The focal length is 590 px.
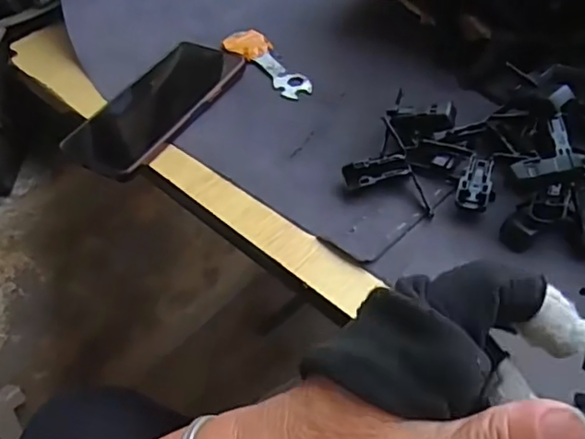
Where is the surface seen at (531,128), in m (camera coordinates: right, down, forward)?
(0.172, -0.066, 0.425)

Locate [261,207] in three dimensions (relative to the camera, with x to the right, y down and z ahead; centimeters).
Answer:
(-2.2, -0.8, 41.7)

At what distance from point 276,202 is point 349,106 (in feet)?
0.391

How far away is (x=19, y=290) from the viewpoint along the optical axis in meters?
0.652

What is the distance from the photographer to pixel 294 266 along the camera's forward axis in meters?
0.384

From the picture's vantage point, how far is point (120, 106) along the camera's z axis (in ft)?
2.390

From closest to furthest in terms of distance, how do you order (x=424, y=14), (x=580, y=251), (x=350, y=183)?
(x=580, y=251)
(x=350, y=183)
(x=424, y=14)

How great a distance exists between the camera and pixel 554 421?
7.57 inches

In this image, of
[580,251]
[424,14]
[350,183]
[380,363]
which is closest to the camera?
[380,363]

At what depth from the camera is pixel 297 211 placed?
1.356ft

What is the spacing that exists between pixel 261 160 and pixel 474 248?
0.560 ft

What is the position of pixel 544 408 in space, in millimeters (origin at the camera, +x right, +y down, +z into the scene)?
(84, 62, 195)

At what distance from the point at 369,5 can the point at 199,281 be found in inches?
19.05

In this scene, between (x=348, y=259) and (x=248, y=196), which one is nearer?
(x=348, y=259)

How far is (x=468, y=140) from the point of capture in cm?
43.4

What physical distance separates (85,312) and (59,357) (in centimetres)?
7.6

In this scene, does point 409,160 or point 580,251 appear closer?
point 580,251

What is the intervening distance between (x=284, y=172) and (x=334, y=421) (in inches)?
10.20

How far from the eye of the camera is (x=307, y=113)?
1.594ft

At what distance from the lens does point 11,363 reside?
2.290 ft

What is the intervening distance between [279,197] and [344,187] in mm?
48

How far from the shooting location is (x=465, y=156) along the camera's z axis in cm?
42.1
